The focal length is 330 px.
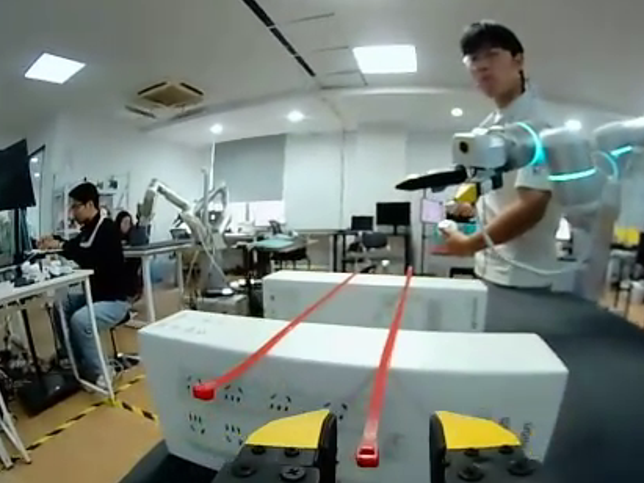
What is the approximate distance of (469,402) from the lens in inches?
5.67

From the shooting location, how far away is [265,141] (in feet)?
18.575

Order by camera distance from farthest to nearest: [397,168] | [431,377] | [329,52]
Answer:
[397,168] → [329,52] → [431,377]

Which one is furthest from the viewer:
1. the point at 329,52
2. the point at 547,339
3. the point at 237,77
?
the point at 237,77

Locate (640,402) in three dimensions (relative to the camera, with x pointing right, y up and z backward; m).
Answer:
(0.337, -0.171, -0.201)

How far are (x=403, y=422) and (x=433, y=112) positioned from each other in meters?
4.796

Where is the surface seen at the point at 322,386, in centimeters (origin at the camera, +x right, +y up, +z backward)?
(-0.2, -7.8, -16.7)

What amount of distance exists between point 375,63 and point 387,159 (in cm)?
217.9

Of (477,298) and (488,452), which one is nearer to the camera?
(488,452)

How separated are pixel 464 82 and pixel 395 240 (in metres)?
2.530

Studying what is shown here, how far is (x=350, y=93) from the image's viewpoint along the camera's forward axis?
12.597 feet

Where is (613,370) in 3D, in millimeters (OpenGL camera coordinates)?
(376, -166, -285)

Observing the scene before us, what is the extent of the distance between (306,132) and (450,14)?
356.8 centimetres

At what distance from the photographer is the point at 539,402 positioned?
0.132 metres

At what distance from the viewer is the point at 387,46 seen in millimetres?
2736

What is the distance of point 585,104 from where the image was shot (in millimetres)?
3061

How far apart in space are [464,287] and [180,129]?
5.380 m

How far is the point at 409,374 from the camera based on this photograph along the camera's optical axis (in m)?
0.153

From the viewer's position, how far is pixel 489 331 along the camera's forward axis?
0.496 m

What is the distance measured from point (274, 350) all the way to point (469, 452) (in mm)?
127

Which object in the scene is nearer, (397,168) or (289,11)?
(289,11)

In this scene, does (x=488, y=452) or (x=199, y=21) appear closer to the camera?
(x=488, y=452)

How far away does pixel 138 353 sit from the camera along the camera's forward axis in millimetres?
2181
